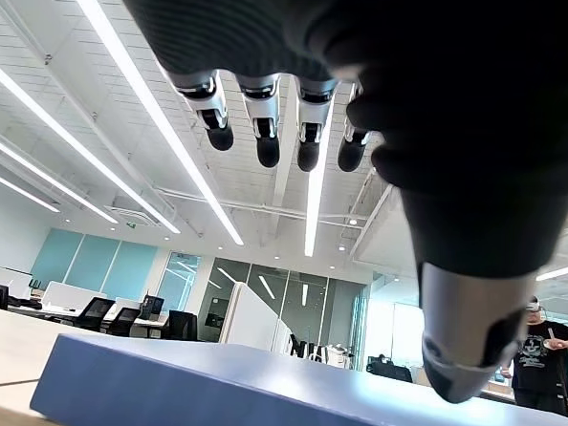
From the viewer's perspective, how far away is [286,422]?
12.3 cm

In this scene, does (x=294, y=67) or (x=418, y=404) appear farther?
(x=418, y=404)

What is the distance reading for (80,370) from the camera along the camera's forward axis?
152 mm

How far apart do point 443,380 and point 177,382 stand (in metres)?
0.117

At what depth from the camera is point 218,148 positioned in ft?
0.572

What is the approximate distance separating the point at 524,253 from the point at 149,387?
0.528 feet

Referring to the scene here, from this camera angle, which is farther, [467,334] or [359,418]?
[359,418]

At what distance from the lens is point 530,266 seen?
6.2 centimetres

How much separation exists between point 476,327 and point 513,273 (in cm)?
1.7

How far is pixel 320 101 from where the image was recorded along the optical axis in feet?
0.477

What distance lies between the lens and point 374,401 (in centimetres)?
15.6

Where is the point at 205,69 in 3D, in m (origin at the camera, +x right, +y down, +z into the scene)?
(-0.023, -0.042, 0.092)

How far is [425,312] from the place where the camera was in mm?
84

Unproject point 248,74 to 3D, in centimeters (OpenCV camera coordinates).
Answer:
(-1.0, -4.1, 9.2)

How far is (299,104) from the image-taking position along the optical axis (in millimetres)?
157

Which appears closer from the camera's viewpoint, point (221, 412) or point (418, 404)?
point (221, 412)

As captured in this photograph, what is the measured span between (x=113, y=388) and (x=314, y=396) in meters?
0.101
